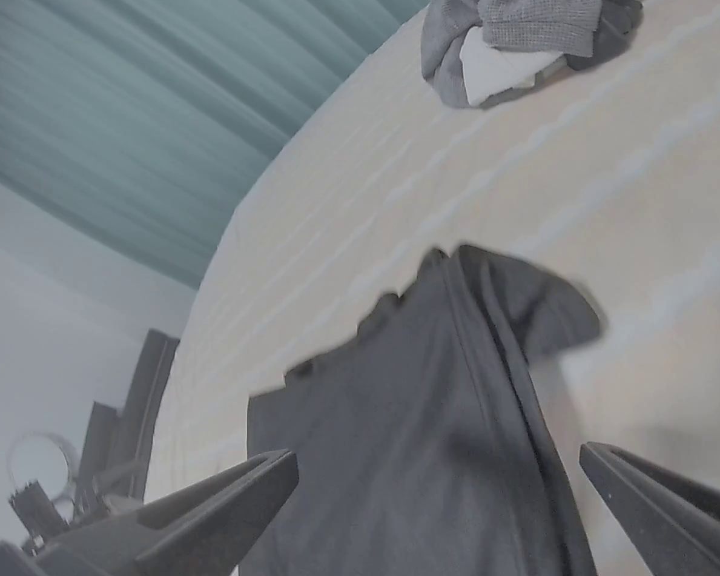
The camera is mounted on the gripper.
Pixel column 717, row 217 — depth? [cm] Digits only. 7.8
Is it more than 7 cm from the camera to pixel column 668, row 109? Yep.
Is pixel column 403, row 110 located more distant from the camera compared to pixel column 597, row 410? Yep.
Report the depth value at pixel column 524, row 11. [cm] Digits only. 15.7
Can you measure pixel column 458, row 532 to pixel column 597, row 410? [cm] Digits only. 7.9
